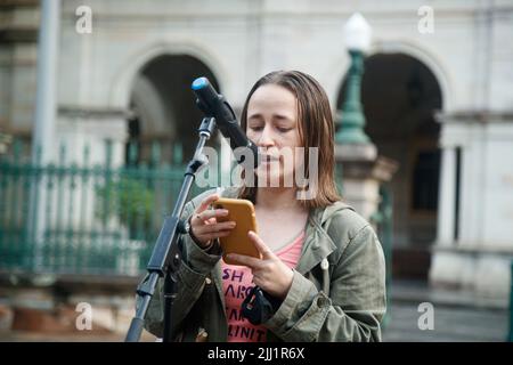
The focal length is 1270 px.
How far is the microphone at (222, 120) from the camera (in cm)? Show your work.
Opposite edges: (193, 81), (257, 161)
Physical span parallel to the image plane ≈ 22.5 cm
Apparent span = √((257 - 193)² + (161 - 81)²) = 102 px
Depth = focal length × physical span / apparent span = 1270 × 22.5 / 102 = 280.1 cm
